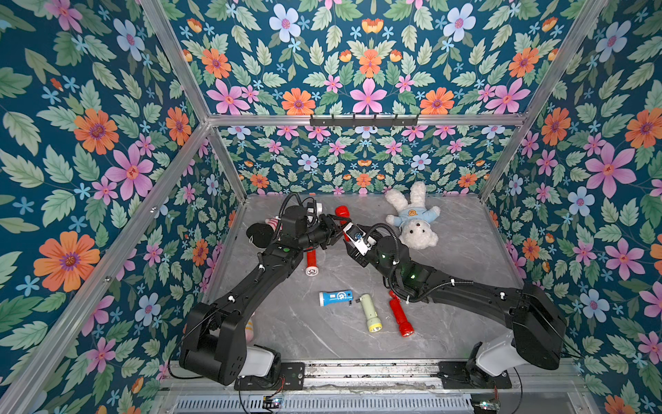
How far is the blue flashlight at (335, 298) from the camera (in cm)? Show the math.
Edge pixels: (318, 298), (352, 298)
True size ≈ 12.0 cm
Apparent size = 352 − 318 = 34 px
Focal length ≈ 250 px
Depth = focal length × true size / apparent size = 250 × 12.0 / 34 = 88.2 cm
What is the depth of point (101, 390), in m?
0.574
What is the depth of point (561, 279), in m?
0.827
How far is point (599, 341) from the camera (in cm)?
69.6
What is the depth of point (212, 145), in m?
1.009
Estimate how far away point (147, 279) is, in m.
0.708
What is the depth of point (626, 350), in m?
0.633
